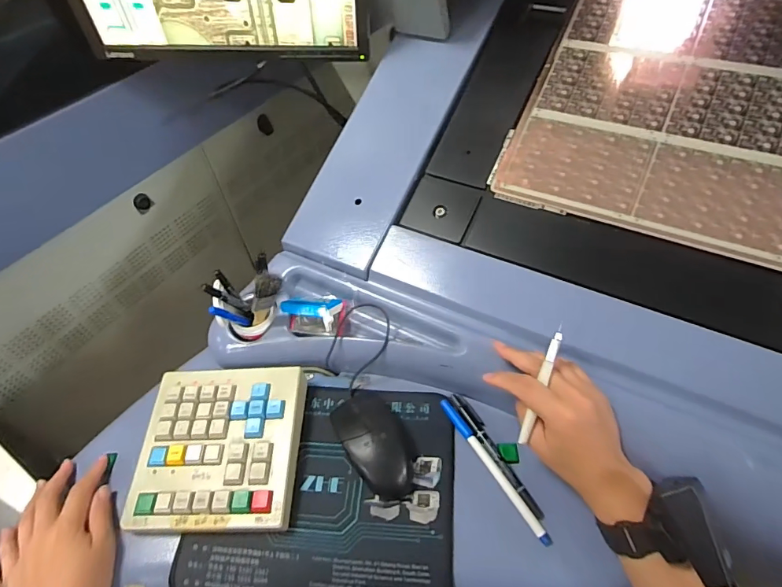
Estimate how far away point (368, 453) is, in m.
0.441
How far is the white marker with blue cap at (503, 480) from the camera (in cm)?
43.9
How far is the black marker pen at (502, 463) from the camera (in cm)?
45.1
